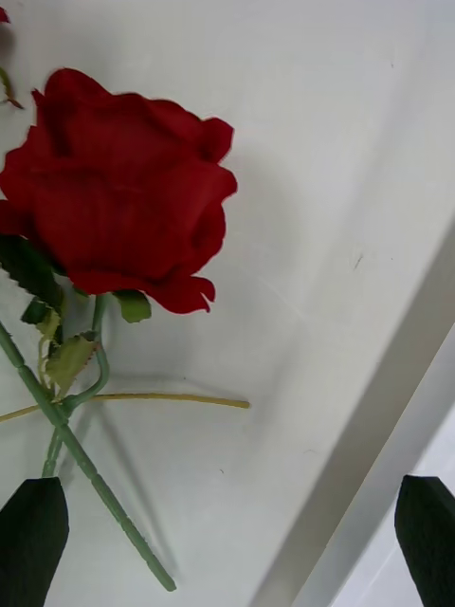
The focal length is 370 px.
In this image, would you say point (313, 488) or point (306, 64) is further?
point (313, 488)

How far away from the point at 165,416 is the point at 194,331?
5.0cm

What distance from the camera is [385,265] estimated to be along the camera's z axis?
0.533ft

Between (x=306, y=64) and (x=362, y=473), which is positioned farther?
(x=362, y=473)

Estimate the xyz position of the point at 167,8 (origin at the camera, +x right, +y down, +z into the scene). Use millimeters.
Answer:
(-22, -117, 145)

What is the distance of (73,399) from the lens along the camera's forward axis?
191mm

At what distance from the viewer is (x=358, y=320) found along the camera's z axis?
0.557ft

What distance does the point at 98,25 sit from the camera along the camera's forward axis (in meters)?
0.149

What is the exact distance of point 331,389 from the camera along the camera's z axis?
0.589 feet

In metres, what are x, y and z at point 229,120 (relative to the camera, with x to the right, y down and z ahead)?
(0.003, -0.076, 0.154)

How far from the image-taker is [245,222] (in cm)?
16.3

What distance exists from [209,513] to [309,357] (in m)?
0.107

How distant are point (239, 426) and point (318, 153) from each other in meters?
0.133

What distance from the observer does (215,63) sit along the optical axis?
149 mm

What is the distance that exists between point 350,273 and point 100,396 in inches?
5.39

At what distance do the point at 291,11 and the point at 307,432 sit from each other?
0.600 ft

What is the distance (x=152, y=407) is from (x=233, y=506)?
0.072 m

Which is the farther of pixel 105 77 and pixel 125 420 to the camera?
pixel 125 420

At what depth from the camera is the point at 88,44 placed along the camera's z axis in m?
0.151

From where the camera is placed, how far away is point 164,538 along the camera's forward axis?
0.696 ft

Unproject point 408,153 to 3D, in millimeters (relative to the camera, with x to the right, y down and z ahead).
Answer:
(75, -62, 150)
